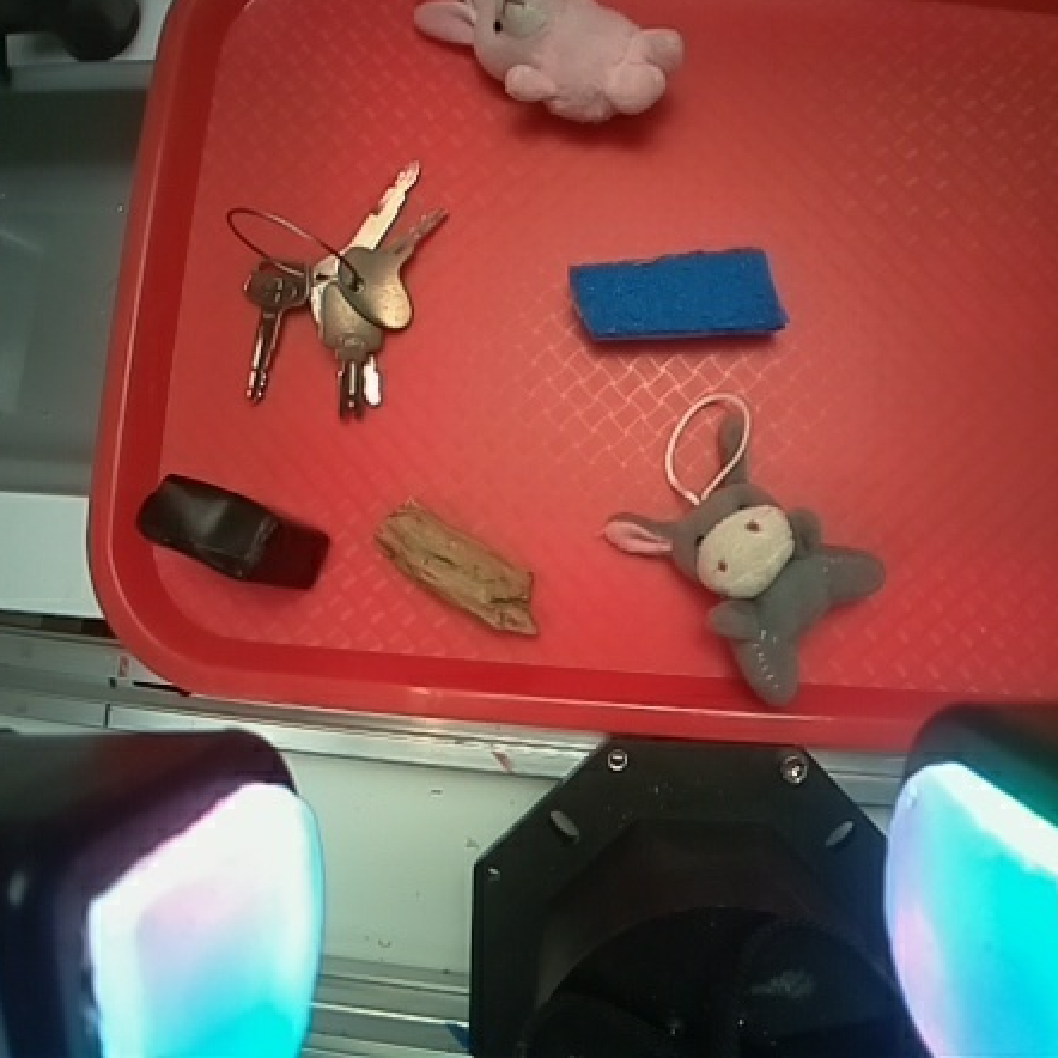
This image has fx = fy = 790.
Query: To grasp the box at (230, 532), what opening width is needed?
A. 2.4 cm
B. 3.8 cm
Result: A.
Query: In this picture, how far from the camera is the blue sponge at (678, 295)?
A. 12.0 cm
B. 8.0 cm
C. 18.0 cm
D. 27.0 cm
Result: D.
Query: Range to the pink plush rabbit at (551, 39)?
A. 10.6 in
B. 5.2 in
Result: A.
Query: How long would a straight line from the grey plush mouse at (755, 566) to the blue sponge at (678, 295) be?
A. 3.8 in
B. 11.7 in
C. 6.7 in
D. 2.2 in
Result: A.
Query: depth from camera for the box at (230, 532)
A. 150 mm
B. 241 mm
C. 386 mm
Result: B.
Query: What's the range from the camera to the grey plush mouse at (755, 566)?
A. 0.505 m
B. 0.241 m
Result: B.
